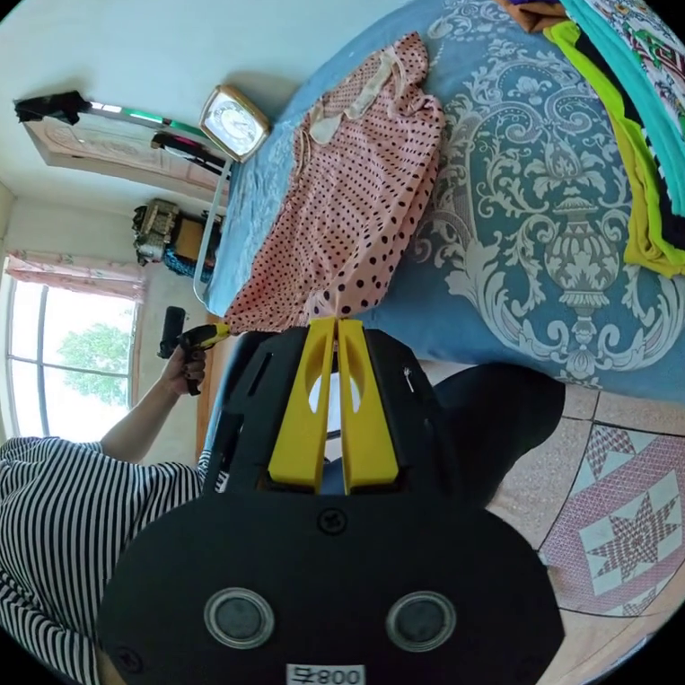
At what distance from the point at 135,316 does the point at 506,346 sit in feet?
15.152

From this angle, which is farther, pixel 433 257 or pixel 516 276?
pixel 433 257

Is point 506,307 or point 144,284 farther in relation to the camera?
point 144,284

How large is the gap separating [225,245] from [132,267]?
296.6cm

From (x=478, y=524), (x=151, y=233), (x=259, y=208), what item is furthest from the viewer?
(x=151, y=233)

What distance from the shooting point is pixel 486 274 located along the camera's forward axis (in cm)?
29.7

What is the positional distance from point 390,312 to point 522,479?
100.1cm

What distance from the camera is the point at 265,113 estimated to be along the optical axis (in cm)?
114.0

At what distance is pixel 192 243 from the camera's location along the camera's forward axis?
2903mm

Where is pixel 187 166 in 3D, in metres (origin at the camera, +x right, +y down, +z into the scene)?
(-1.575, -1.767, 1.874)

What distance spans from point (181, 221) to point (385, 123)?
133.72 inches

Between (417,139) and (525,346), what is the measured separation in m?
0.421

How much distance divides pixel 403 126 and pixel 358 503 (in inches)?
24.55

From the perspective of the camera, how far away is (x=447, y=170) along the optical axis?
13.78 inches

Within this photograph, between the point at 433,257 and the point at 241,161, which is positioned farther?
the point at 241,161

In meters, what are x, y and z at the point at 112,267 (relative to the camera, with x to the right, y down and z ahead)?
(-3.499, -1.082, 2.753)

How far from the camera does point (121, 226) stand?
273.8cm

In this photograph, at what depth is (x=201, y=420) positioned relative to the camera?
13.222 feet

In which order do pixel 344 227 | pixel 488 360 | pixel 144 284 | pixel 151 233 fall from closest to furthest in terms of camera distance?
1. pixel 488 360
2. pixel 344 227
3. pixel 151 233
4. pixel 144 284

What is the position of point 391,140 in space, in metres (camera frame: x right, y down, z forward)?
(0.112, -0.435, 0.435)

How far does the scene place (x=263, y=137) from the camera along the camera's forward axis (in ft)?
3.822

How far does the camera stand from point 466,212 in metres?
0.324

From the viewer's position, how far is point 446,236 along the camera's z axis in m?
0.349
